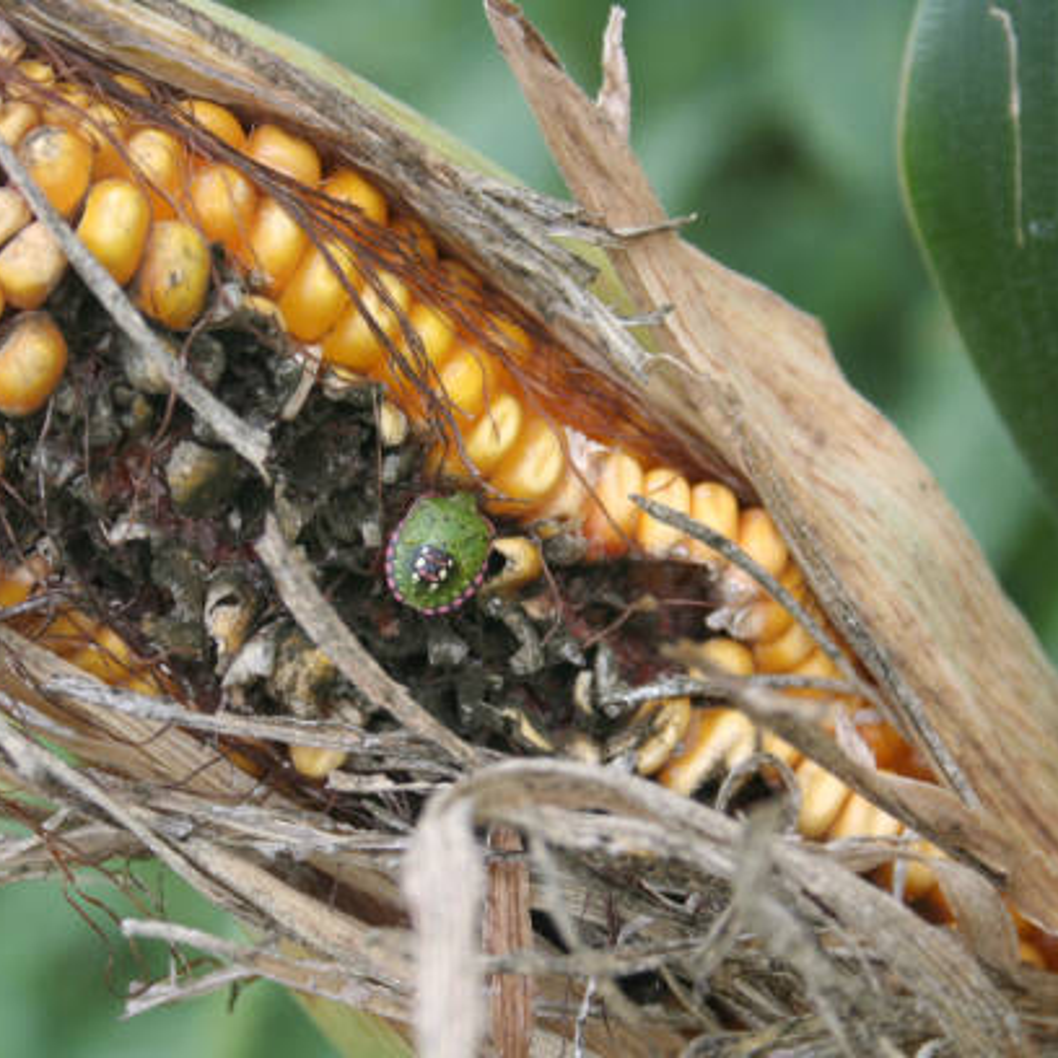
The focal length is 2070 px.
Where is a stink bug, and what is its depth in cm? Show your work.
Position in the image: (439, 553)
Edges: (413, 608), (465, 493)
Apparent size = √((465 - 413)² + (608 - 493)²) = 126 px
Physical size ≈ 1.1 cm
Distance = focal length · physical size / apparent size = 2070 · 1.1 / 126 = 18.1 cm
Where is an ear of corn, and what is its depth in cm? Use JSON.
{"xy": [340, 328], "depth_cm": 18.0}
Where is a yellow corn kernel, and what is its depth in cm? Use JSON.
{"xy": [172, 276], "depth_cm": 17.2}
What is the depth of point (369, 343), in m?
0.18
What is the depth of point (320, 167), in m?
0.19
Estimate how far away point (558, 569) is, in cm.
19.2
